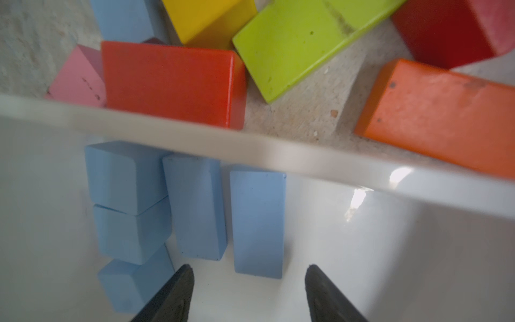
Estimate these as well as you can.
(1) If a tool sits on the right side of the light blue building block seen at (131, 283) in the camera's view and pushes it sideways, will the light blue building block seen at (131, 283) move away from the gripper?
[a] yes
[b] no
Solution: [a] yes
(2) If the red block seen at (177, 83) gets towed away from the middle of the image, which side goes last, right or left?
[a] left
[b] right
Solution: [b] right
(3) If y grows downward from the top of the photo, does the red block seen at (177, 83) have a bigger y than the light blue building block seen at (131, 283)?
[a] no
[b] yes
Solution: [a] no
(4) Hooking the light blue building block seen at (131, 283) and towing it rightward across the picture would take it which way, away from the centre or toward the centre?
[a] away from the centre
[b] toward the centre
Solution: [b] toward the centre
